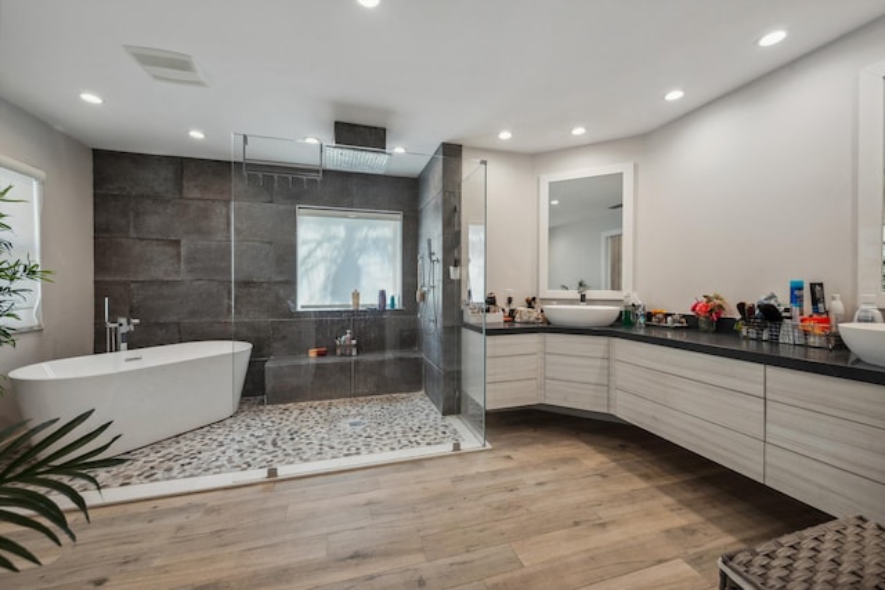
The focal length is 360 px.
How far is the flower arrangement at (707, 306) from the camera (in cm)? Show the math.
Edge pixels: (690, 307), (725, 307)
Physical span ≈ 24.1 cm
Apparent span = 725 − 690 = 35 px
Distance = focal length × physical span ÷ apparent span = 360 × 24.1 ÷ 35 = 247.9 cm
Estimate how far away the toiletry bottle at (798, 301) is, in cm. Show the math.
Edge pixels: (796, 279), (796, 323)
Physical span ≈ 25.1 cm
Apparent span = 323 − 279 = 44 px
Distance = focal length × physical span ÷ apparent span = 360 × 25.1 ÷ 44 = 205.4 cm
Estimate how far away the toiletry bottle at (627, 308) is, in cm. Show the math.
Edge pixels: (626, 292), (627, 326)
Physical span ≈ 27.8 cm
Apparent span = √((627 − 626)² + (326 − 292)²) = 34 px
Distance = focal length × physical span ÷ apparent span = 360 × 27.8 ÷ 34 = 294.4 cm
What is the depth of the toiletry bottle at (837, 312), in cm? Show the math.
Edge pixels: (832, 294), (837, 331)
Physical span ≈ 19.4 cm
Apparent span = √((837 − 832)² + (331 − 294)²) = 37 px
Distance = focal length × physical span ÷ apparent span = 360 × 19.4 ÷ 37 = 188.8 cm
